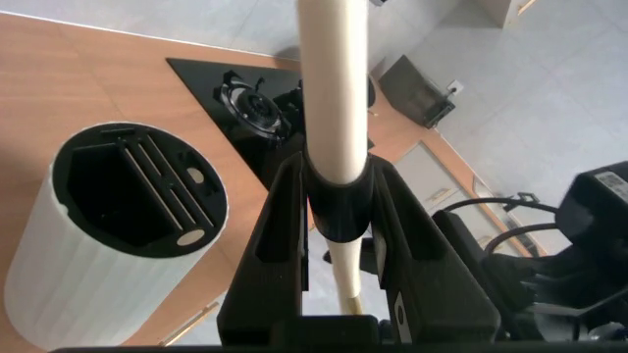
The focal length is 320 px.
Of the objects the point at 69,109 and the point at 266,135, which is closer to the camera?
the point at 69,109

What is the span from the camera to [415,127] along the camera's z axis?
1764mm

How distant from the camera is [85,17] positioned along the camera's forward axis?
59.6cm

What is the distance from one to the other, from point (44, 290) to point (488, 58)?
204.1cm

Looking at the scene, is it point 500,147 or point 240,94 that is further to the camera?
point 500,147

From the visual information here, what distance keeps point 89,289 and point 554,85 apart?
2.066 metres

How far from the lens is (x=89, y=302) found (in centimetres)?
22.8

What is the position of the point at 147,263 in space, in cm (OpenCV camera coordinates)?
(-11.0, 5.6, 21.2)

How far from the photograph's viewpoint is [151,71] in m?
0.654

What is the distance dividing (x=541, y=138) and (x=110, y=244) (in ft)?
6.678

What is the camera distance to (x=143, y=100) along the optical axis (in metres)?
0.587

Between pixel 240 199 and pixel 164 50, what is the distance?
418mm

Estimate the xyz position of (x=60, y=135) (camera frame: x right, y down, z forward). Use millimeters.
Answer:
(-344, -60, 433)

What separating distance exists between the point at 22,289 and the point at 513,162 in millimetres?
2045

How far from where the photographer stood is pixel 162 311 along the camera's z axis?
383 millimetres

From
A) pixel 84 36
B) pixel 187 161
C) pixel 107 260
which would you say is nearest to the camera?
pixel 107 260

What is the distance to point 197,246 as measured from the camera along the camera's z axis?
0.804 feet

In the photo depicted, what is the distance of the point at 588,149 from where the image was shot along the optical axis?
63.66 inches

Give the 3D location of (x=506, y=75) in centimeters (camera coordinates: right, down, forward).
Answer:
(104.8, -56.8, 171.3)

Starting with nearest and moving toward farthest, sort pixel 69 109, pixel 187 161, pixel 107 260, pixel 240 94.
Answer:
pixel 107 260
pixel 187 161
pixel 69 109
pixel 240 94

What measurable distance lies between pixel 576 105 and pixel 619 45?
0.976 ft

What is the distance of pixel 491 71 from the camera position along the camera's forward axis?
1744 mm

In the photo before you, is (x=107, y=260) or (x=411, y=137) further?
(x=411, y=137)
